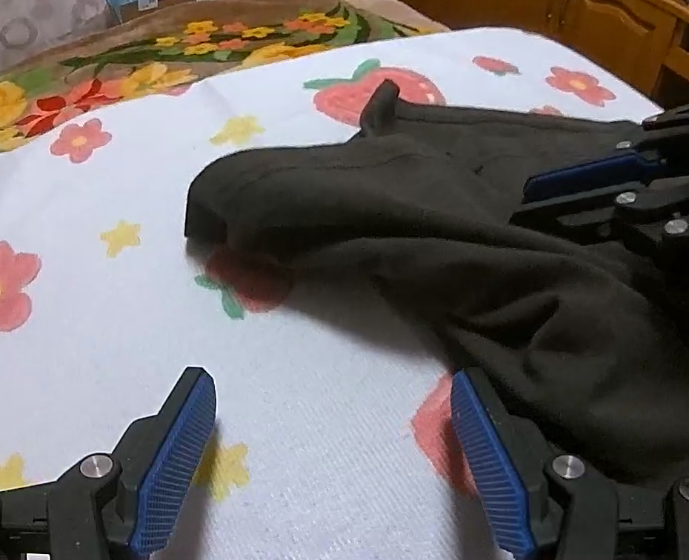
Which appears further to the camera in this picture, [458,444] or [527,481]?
[458,444]

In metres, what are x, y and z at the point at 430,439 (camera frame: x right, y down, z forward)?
(0.025, 0.046, 0.125)

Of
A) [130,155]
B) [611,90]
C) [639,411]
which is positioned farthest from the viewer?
[611,90]

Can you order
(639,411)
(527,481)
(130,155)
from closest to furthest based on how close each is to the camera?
(527,481) < (639,411) < (130,155)

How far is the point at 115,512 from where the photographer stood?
65 mm

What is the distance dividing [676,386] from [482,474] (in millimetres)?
61

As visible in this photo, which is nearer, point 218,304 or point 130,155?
point 218,304

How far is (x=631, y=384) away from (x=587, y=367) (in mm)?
14

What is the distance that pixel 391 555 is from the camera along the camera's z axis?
0.103 m

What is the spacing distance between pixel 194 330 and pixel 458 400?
85mm

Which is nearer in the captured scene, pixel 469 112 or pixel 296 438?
pixel 296 438

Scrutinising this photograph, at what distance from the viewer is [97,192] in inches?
7.31

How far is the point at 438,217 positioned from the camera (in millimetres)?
124

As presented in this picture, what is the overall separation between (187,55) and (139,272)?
0.878m

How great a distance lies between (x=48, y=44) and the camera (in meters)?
1.316

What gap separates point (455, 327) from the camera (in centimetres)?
13.1

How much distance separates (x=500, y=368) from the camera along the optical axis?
11.7cm

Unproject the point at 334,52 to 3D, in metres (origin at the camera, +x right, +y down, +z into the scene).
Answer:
(-0.006, -0.148, 0.276)

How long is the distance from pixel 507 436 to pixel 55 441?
0.126 m

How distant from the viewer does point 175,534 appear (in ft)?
0.339

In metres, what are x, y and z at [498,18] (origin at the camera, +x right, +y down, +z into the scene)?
(0.516, -0.859, 1.283)

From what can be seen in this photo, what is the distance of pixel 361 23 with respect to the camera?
98.2 cm
